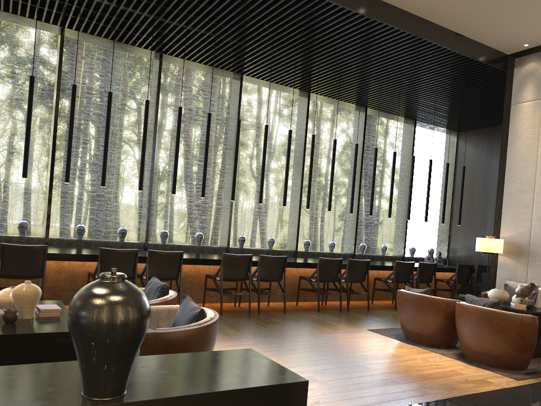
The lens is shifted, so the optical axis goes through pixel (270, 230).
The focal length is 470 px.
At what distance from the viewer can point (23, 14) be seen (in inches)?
263

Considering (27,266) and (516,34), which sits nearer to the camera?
(27,266)

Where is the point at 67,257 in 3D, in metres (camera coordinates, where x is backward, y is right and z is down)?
(-5.72, -2.48, 0.32)

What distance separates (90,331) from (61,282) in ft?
15.7

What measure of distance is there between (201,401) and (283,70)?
707cm

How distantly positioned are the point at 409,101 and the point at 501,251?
3779 mm

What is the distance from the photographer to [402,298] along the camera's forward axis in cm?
551

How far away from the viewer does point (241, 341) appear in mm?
4933

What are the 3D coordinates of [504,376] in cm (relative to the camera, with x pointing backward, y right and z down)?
(-440, 220, 137)

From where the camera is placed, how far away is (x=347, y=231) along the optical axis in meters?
9.98

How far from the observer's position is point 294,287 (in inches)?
309

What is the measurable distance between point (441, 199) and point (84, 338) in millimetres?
10959

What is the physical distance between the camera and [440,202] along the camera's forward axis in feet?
38.8

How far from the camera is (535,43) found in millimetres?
6764

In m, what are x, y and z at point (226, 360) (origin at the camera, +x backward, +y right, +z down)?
(-2.41, -0.22, 0.67)

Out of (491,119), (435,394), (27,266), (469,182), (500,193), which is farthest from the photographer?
(469,182)

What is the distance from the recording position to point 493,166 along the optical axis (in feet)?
35.0

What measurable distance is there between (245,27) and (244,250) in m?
3.93

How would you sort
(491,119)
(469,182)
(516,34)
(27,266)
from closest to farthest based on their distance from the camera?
1. (27,266)
2. (516,34)
3. (491,119)
4. (469,182)

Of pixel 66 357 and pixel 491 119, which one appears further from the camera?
pixel 491 119

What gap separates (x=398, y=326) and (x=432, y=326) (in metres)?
1.20

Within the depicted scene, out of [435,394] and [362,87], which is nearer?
[435,394]

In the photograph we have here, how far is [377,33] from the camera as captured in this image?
638cm
